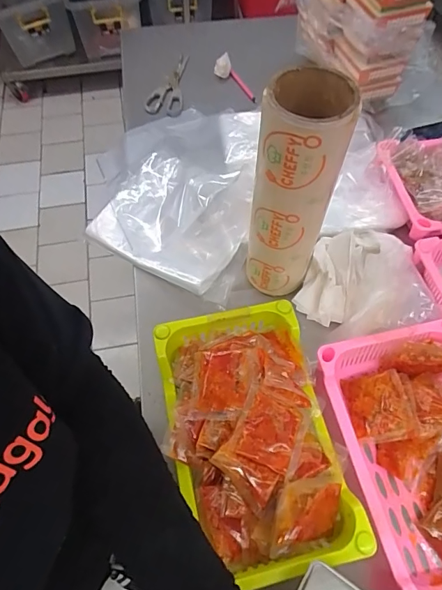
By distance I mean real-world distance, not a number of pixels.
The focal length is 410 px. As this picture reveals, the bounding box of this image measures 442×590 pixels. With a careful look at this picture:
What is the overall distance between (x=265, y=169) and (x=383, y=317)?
0.256m

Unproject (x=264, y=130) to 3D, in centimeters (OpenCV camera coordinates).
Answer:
(4.3, -16.2, 40.1)

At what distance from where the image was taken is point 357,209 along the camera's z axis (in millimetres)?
662

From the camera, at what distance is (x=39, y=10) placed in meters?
1.657

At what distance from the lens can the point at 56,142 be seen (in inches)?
72.84

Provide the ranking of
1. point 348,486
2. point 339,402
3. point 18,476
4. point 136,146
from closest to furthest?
point 18,476, point 348,486, point 339,402, point 136,146

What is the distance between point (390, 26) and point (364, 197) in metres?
0.279

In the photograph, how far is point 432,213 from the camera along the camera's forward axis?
2.043ft

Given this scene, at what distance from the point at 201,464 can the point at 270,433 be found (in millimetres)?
93

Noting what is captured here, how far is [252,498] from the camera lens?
457mm

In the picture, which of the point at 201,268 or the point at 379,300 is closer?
the point at 379,300

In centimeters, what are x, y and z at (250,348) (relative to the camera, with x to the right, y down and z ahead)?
(3.9, 7.0, 53.3)

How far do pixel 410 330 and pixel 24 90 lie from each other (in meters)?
1.981

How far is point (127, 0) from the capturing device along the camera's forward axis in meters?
1.716

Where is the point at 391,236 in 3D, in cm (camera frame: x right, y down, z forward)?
(27.2, -9.4, 65.1)

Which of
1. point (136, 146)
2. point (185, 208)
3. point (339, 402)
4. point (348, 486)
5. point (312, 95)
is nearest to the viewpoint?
point (312, 95)

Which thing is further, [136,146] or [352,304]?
[136,146]

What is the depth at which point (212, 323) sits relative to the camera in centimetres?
54.2

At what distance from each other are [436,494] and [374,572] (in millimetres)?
116

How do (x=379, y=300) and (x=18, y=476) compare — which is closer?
(x=18, y=476)

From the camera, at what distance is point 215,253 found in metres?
0.626

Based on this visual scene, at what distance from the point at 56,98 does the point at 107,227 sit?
156.0 centimetres

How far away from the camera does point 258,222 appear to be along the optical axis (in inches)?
19.95
